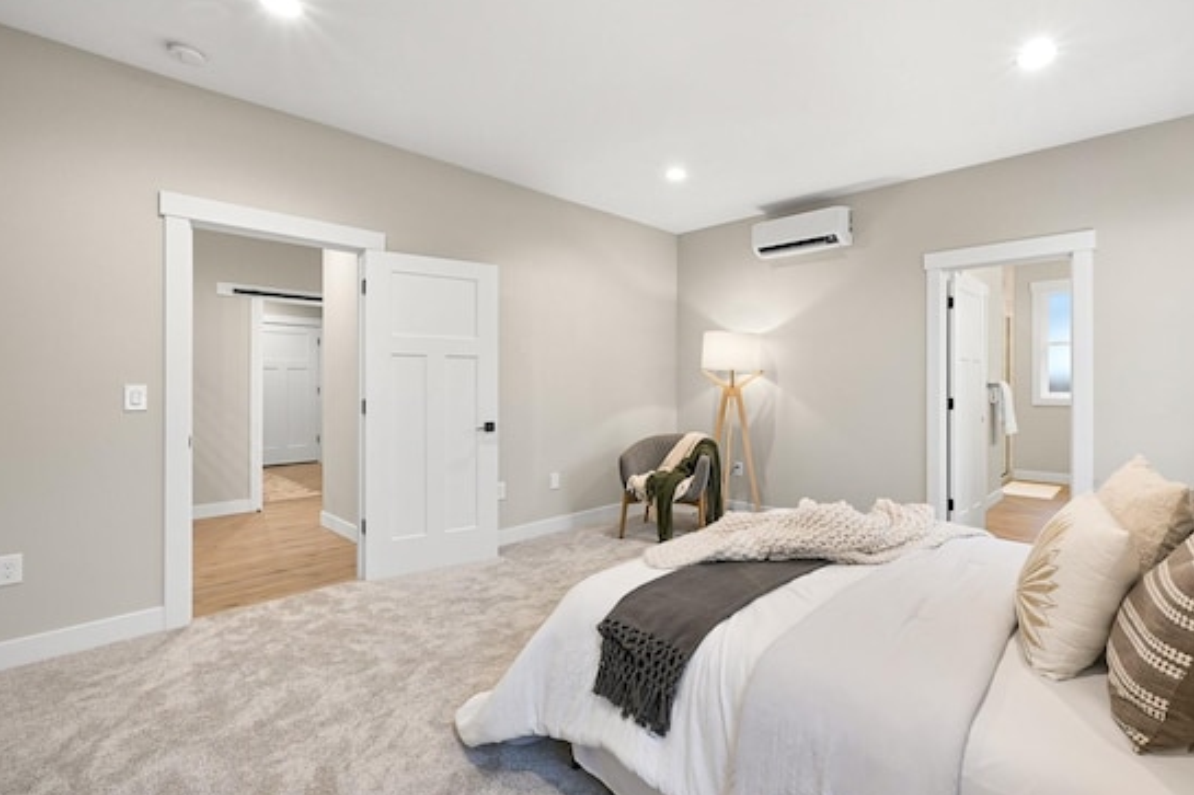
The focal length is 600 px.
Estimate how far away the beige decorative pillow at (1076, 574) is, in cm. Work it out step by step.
Edge pixels: (1105, 507), (1033, 670)
Physical size ≈ 37.2 cm
Apparent size = √((1105 - 1033)² + (670 - 507)²) = 178 px
Distance from the camera = focal length · physical size / apparent size = 600 · 37.2 / 178 = 125.4 cm
